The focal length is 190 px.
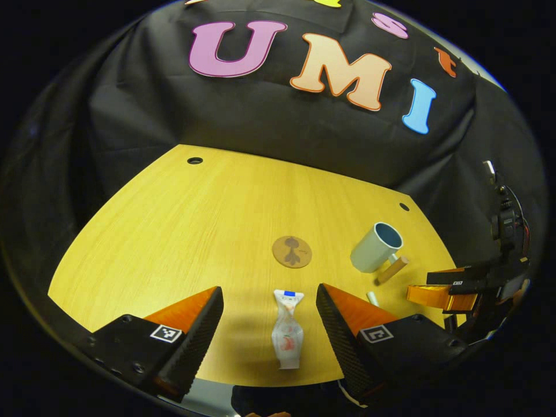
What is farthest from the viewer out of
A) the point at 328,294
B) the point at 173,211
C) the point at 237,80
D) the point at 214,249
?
the point at 237,80

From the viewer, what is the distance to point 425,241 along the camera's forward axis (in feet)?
1.654

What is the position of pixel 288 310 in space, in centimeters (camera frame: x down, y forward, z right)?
(17.4, 24.2, 1.7)

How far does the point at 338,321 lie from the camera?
0.284 feet

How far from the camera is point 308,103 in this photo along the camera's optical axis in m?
0.531

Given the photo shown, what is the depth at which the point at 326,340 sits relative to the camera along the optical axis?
0.722ft

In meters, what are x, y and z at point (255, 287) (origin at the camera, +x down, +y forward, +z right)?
(0.152, 0.287, -0.038)

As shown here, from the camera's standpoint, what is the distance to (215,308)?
11.3 centimetres

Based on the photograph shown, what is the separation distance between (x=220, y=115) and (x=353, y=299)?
685mm

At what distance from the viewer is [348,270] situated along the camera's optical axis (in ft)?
1.172

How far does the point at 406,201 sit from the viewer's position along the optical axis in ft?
2.429

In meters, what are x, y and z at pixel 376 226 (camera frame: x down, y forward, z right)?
(0.040, 0.339, 0.200)

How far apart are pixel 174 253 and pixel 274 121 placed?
55.7 cm

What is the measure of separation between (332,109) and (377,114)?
7.02 inches

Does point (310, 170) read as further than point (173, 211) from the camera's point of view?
Yes

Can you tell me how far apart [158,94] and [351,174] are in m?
0.858

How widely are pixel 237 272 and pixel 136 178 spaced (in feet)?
1.429

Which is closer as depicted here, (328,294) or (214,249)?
(328,294)

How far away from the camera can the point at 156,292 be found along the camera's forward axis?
0.224 m

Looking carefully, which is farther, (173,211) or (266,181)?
(266,181)

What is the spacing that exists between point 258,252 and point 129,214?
31.8 centimetres

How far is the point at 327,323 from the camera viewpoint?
10.4 centimetres

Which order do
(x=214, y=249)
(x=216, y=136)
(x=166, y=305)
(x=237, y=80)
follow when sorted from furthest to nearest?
1. (x=216, y=136)
2. (x=237, y=80)
3. (x=214, y=249)
4. (x=166, y=305)
